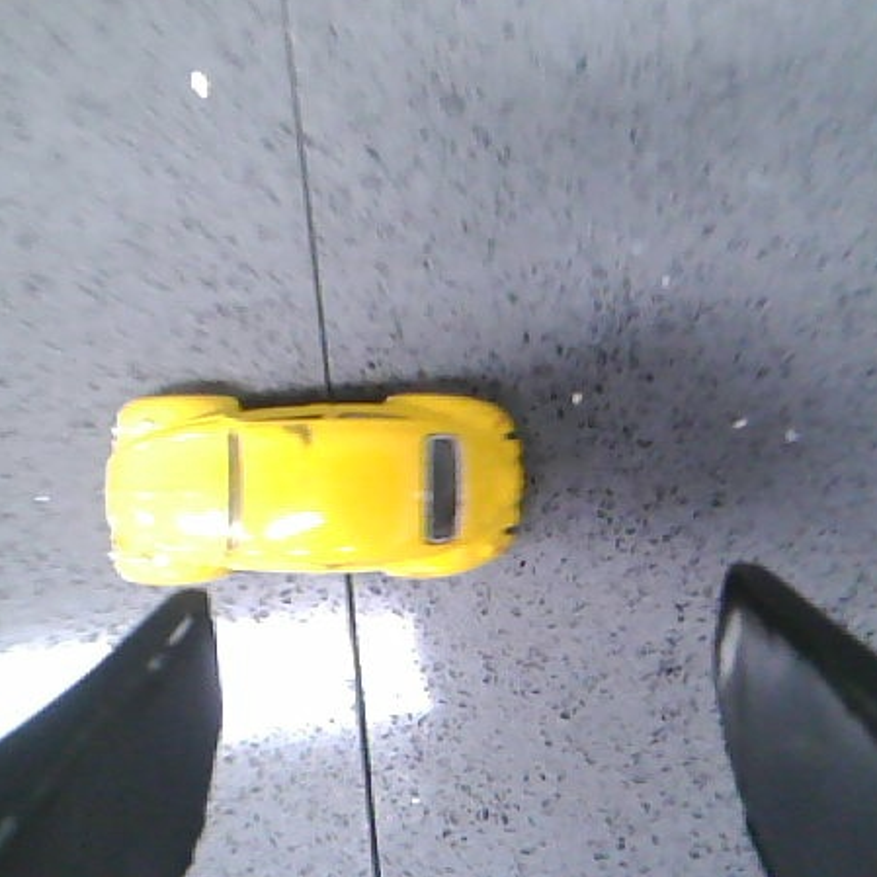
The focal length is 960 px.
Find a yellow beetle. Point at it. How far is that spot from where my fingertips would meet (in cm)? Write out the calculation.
Where the fingertips would meet: pixel (485, 651), depth: about 11.7 cm
Yellow beetle: pixel (403, 487), depth: about 22.6 cm
Forward = object depth - fingertip depth = 22.6 - 11.7 = 10.9 cm
Right of the fingertips: about -1.7 cm
Down from the fingertips: about -0.8 cm
Total distance = sqrt(forward^2 + right^2 + down^2) = sqrt(10.9^2 + (-1.7)^2 + (-0.8)^2) = 11.1 cm
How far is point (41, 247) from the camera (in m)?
0.263
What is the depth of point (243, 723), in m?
0.258
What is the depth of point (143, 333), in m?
0.263
